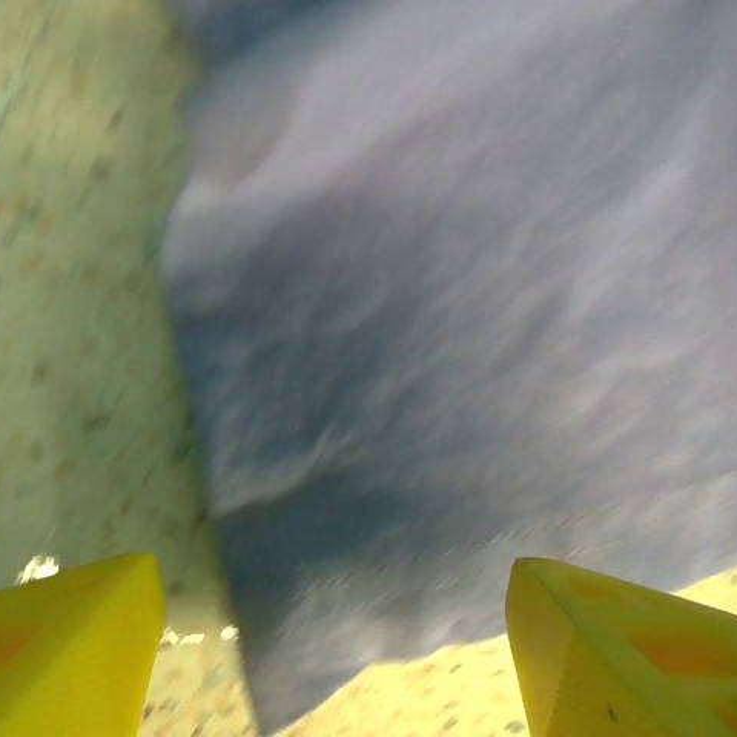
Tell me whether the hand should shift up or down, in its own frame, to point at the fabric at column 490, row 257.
Up.
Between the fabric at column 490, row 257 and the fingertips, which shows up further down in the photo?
The fingertips.
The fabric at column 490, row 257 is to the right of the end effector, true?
Yes.
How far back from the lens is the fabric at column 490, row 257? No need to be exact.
112 mm.
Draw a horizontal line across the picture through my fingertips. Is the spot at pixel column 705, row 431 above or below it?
Above.
